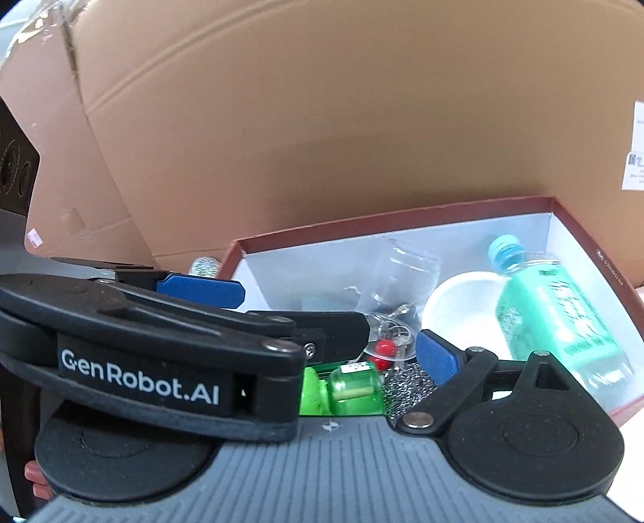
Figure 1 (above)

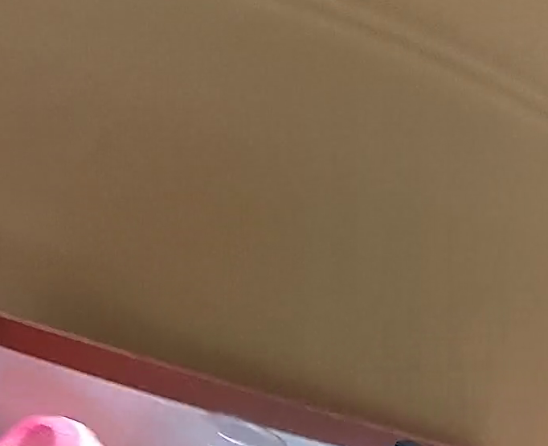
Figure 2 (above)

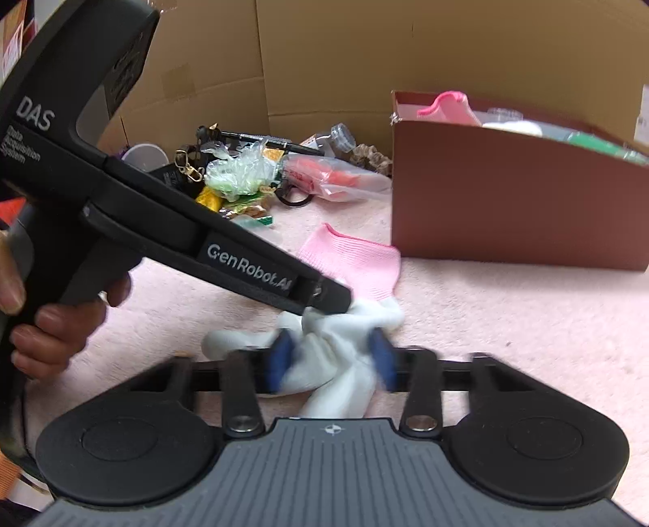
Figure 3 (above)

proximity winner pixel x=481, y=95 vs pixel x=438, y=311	pixel x=438, y=311
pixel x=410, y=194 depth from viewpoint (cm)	17.6
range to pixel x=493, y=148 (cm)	14.5
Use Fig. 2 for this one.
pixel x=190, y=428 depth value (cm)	28.1
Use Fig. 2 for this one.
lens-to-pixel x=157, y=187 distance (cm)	28.3
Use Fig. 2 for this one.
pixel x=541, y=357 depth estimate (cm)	30.9
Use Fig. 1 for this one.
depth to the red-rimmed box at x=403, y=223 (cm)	21.8
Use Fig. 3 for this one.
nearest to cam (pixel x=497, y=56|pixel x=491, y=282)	pixel x=491, y=282
